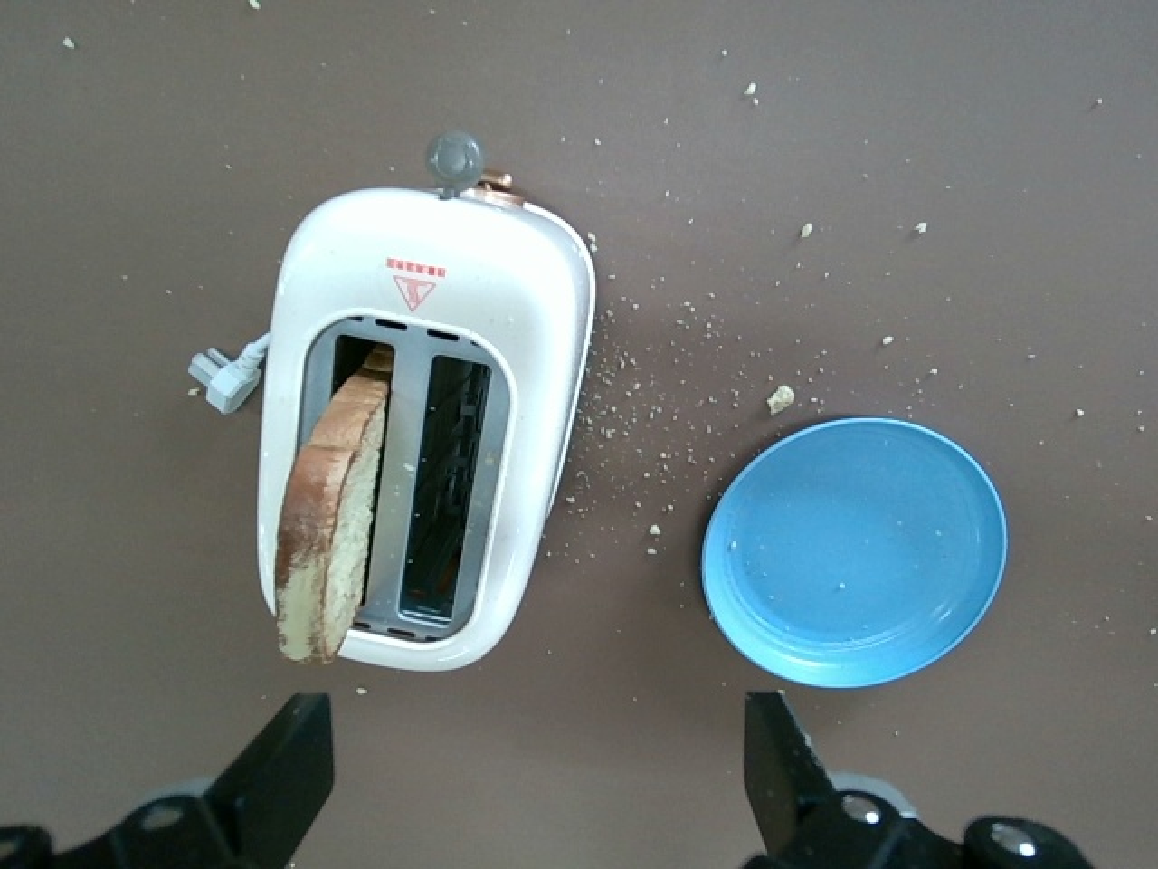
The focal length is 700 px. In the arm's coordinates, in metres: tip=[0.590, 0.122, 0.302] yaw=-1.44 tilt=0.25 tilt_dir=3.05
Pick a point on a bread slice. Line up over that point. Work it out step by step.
Bread slice: at (328, 507)
Going straight down, the gripper lands at: (594, 382)
Gap right in the image ~ -0.082 m
Gap up in the image ~ 0.014 m (measured in the arm's xy plane; from this camera angle, the point appears below the landing spot)
Image right, in the arm's axes = (cos(yaw), sin(yaw)) = (cos(-1.44), sin(-1.44)) = (0.130, -0.991)
Image up, in the arm's axes = (-sin(yaw), cos(yaw)) = (0.991, 0.130)
Move = gap right * image right + gap up * image up = -0.082 * (0.130, -0.991) + 0.014 * (0.991, 0.130) = (0.003, 0.083) m
New position = tip + move = (0.590, 0.122) + (0.003, 0.083) = (0.593, 0.205) m
Length of the move = sqrt(0.003**2 + 0.083**2) = 0.083 m
Lined up already (within 0.02 m)? 0.083 >= 0.02, so no
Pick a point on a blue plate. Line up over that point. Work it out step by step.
Blue plate: at (854, 547)
Going straight down, the gripper lands at: (594, 382)
Gap right in the image ~ 0.176 m
Gap up in the image ~ -0.115 m
Image right, in the arm's axes = (cos(yaw), sin(yaw)) = (cos(-1.44), sin(-1.44)) = (0.130, -0.991)
Image up, in the arm's axes = (-sin(yaw), cos(yaw)) = (0.991, 0.130)
Move = gap right * image right + gap up * image up = 0.176 * (0.130, -0.991) + (-0.115) * (0.991, 0.130) = (-0.091, -0.189) m
New position = tip + move = (0.590, 0.122) + (-0.091, -0.189) = (0.499, -0.067) m
Length of the move = sqrt((-0.091)**2 + (-0.189)**2) = 0.210 m
Lined up already (within 0.02 m)? 0.210 >= 0.02, so no
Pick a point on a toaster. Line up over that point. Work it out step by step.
Toaster: at (460, 276)
Going straight down, the gripper lands at: (594, 382)
Gap right in the image ~ -0.045 m
Gap up in the image ~ 0.085 m
Image right, in the arm's axes = (cos(yaw), sin(yaw)) = (cos(-1.44), sin(-1.44)) = (0.130, -0.991)
Image up, in the arm's axes = (-sin(yaw), cos(yaw)) = (0.991, 0.130)
Move = gap right * image right + gap up * image up = -0.045 * (0.130, -0.991) + 0.085 * (0.991, 0.130) = (0.078, 0.056) m
New position = tip + move = (0.590, 0.122) + (0.078, 0.056) = (0.668, 0.178) m
Length of the move = sqrt(0.078**2 + 0.056**2) = 0.096 m
Lined up already (within 0.02 m)? 0.096 >= 0.02, so no
